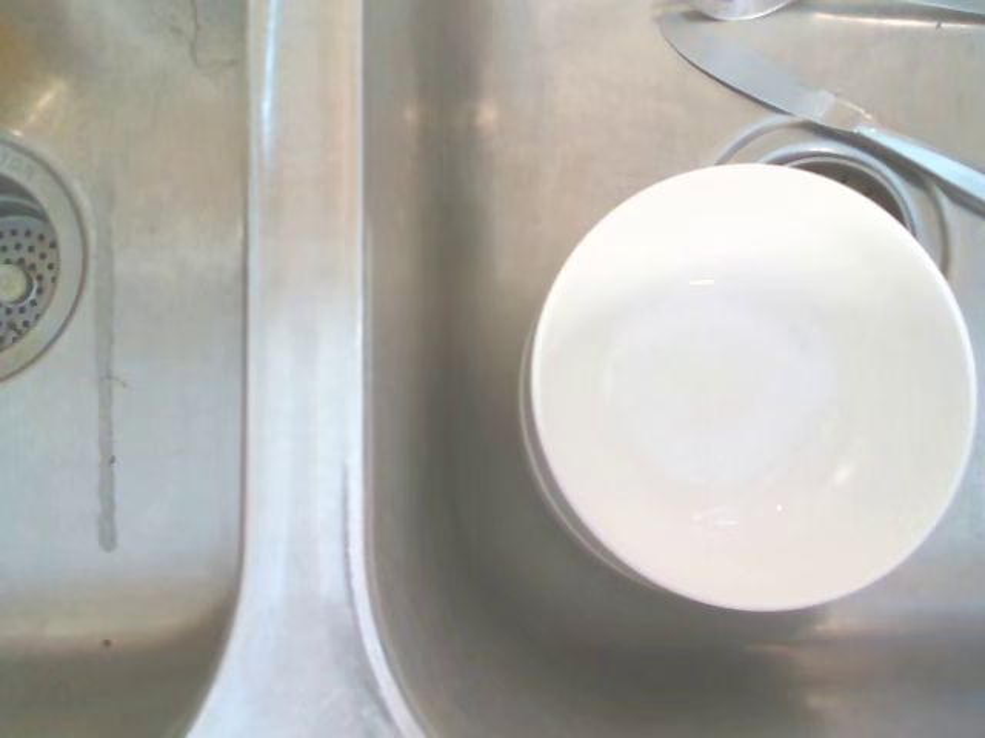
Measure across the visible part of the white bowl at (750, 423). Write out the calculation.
Actual size ≈ 15.6 cm
Opposite edges: (677, 591), (831, 182)
Size in the image = √((831 - 677)² + (591 - 182)²) = 437 px
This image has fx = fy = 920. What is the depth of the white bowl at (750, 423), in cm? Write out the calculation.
Depth = focal length × actual size / size in the image = 920 × 15.6 / 437 = 32.8 cm
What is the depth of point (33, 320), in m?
0.431
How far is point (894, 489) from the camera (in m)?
0.334
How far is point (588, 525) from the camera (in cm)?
33.2
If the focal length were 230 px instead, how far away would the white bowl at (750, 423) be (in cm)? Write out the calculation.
Depth = focal length × actual size / size in the image = 230 × 15.6 / 437 = 8.2 cm
